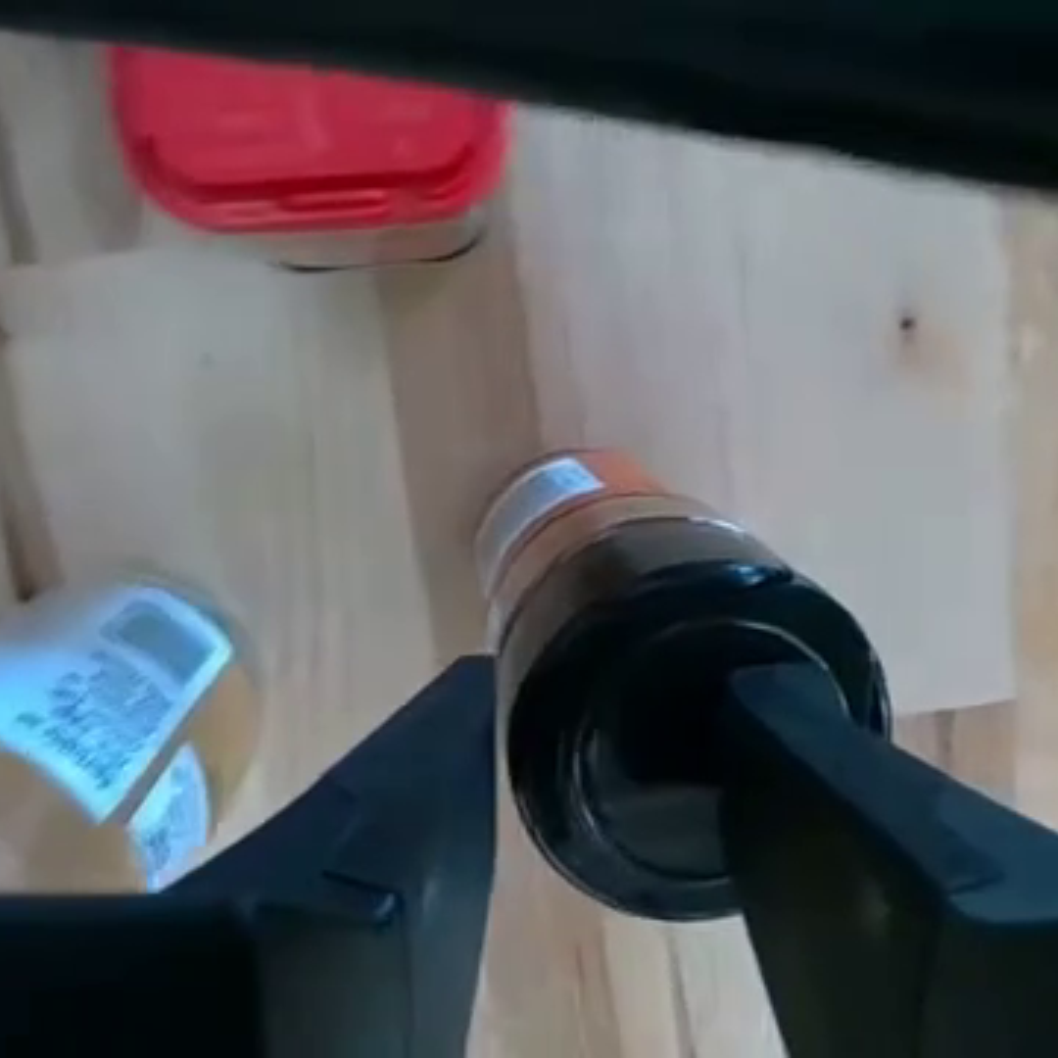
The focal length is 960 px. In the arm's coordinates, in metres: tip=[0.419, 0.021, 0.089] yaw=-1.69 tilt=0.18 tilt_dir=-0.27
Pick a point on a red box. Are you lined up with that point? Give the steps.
Red box: pixel (312, 163)
Where the gripper would land: (605, 695)
Error right in the picture ≈ -0.034 m
Error up in the picture ≈ 0.060 m
Picture right, in the arm's axes = (cos(yaw), sin(yaw)) = (cos(-1.69), sin(-1.69)) = (-0.119, -0.993)
Picture up, in the arm's axes = (-sin(yaw), cos(yaw)) = (0.993, -0.119)
Move = error right · picture right + error up · picture up = -0.034 · (-0.119, -0.993) + 0.060 · (0.993, -0.119) = (0.064, 0.027) m
Goal = tip + move = (0.419, 0.021) + (0.064, 0.027) = (0.483, 0.048) m
Distance to move = √(0.064² + 0.027²) = 0.069 m
Lined up (within 0.02 m)? 0.069 ≥ 0.02, so no
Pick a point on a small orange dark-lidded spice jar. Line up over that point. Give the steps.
Small orange dark-lidded spice jar: pixel (671, 721)
Where the gripper would land: (605, 695)
Error right in the picture ≈ 0.006 m
Error up in the picture ≈ -0.001 m
Picture right, in the arm's axes = (cos(yaw), sin(yaw)) = (cos(-1.69), sin(-1.69)) = (-0.119, -0.993)
Picture up, in the arm's axes = (-sin(yaw), cos(yaw)) = (0.993, -0.119)
Move = error right · picture right + error up · picture up = 0.006 · (-0.119, -0.993) + (-0.001) · (0.993, -0.119) = (-0.002, -0.006) m
Goal = tip + move = (0.419, 0.021) + (-0.002, -0.006) = (0.417, 0.015) m
Distance to move = √((-0.002)² + (-0.006)²) = 0.006 m
Already lined up (within 0.02 m)? 0.006 < 0.02, so yes
